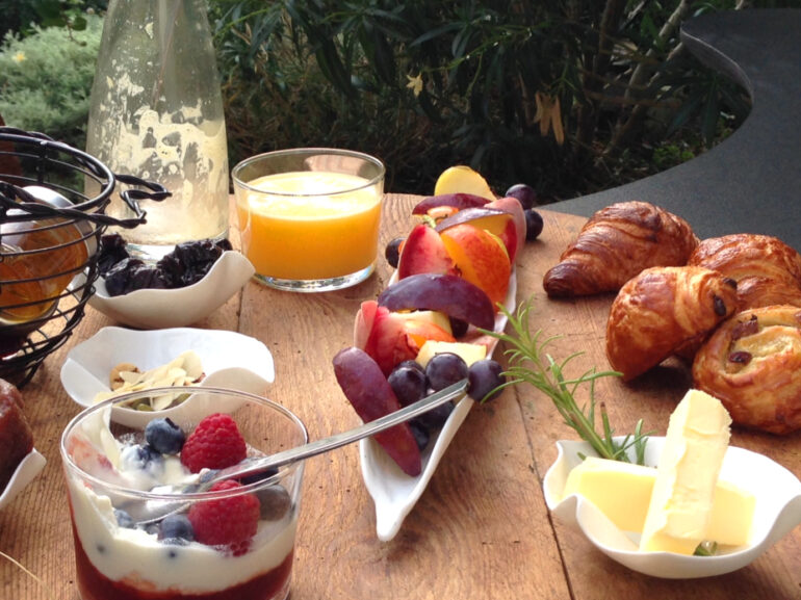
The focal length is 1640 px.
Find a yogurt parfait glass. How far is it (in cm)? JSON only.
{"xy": [181, 514], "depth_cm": 61.2}
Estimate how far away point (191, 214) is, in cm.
97.6
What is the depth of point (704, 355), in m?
0.806
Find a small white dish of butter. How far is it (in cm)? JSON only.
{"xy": [678, 500], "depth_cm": 64.6}
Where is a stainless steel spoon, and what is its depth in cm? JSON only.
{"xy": [335, 439], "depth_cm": 64.9}
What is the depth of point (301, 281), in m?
0.970
